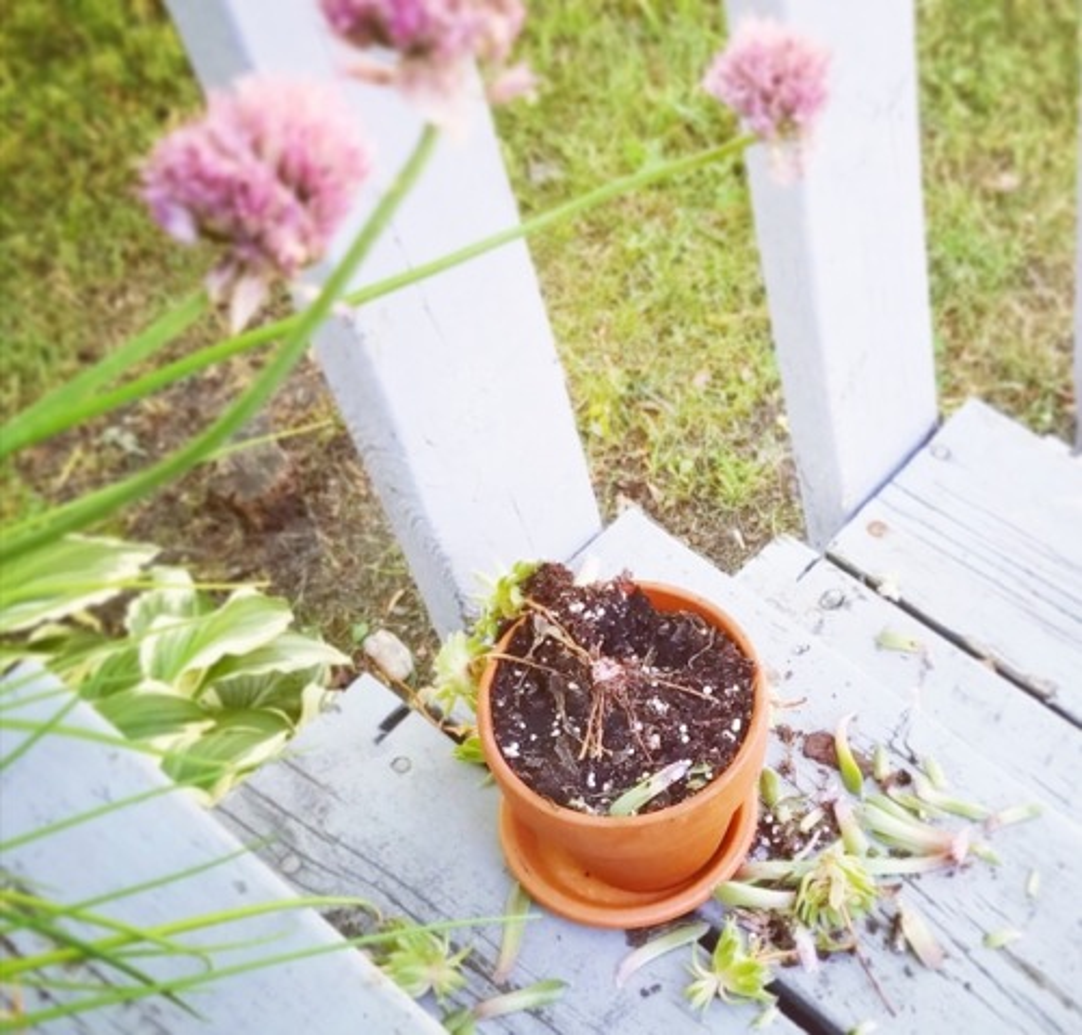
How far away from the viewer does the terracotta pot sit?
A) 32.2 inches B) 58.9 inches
A
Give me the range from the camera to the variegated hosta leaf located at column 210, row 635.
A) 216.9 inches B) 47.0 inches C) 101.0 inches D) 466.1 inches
B
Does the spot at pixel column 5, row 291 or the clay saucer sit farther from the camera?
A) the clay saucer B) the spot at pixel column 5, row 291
B
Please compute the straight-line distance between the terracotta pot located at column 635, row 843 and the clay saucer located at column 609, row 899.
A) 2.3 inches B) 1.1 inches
A
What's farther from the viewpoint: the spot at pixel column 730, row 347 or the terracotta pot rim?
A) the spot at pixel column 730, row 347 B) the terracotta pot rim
A
